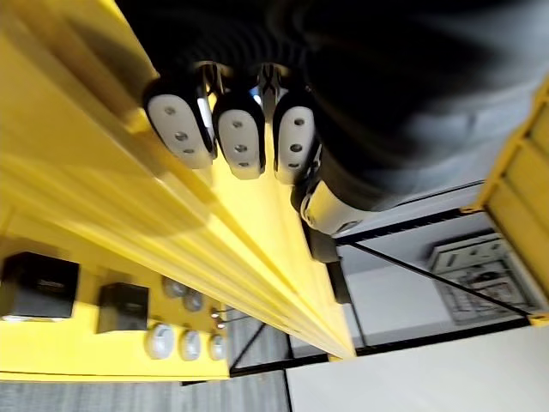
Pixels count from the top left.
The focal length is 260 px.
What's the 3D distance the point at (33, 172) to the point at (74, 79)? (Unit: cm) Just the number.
4.2

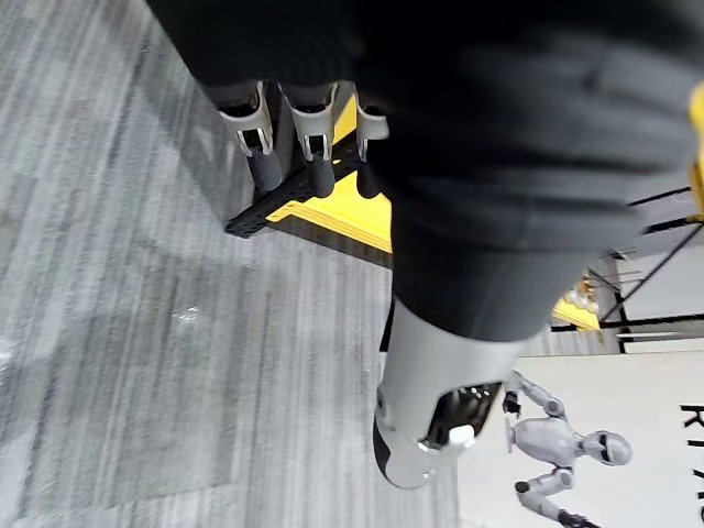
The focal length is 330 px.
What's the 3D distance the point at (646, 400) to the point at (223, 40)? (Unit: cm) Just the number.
93.9

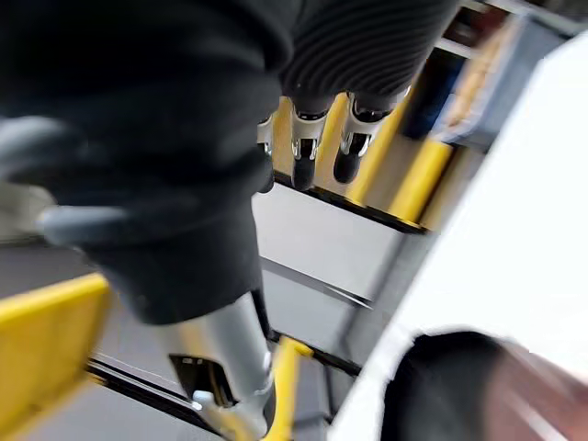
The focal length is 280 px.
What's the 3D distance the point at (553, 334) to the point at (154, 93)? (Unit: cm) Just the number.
26.9

